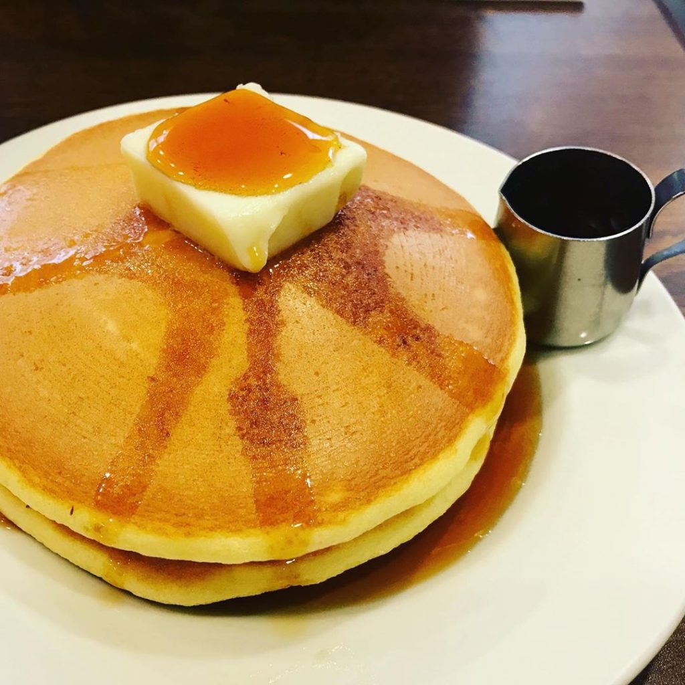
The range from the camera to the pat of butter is 20.9 centimeters.
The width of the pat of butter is 3.7 centimeters.
